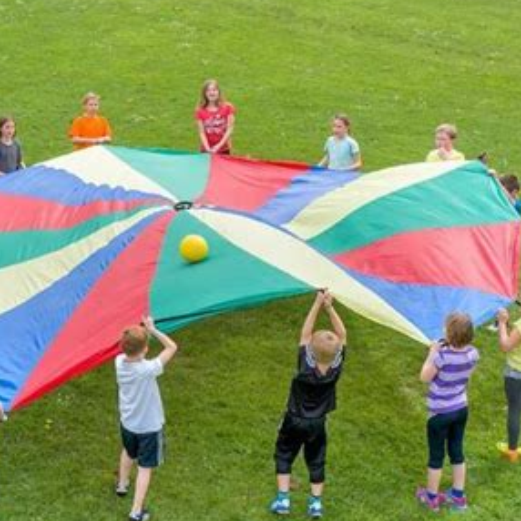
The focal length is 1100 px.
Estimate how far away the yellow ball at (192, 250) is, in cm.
791.4
